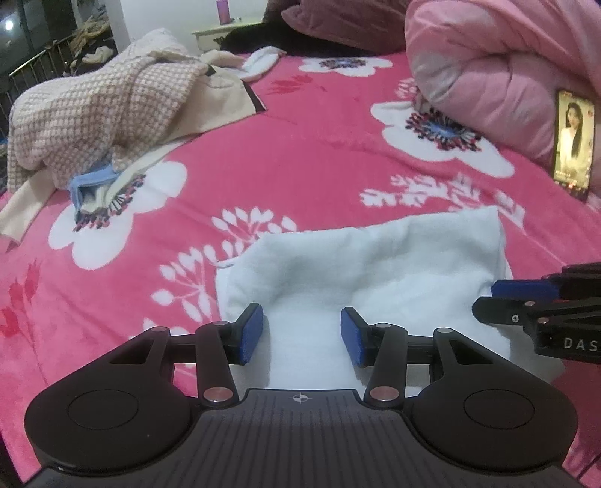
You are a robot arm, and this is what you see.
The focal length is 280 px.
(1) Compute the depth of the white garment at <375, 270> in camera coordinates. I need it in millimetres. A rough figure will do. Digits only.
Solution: 171
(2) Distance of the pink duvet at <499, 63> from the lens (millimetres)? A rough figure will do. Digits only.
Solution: 258
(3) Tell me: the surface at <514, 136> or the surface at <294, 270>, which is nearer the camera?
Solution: surface at <294, 270>
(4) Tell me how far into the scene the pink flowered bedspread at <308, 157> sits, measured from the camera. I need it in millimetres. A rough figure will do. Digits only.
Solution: 316
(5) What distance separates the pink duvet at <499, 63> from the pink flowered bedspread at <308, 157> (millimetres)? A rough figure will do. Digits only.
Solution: 318
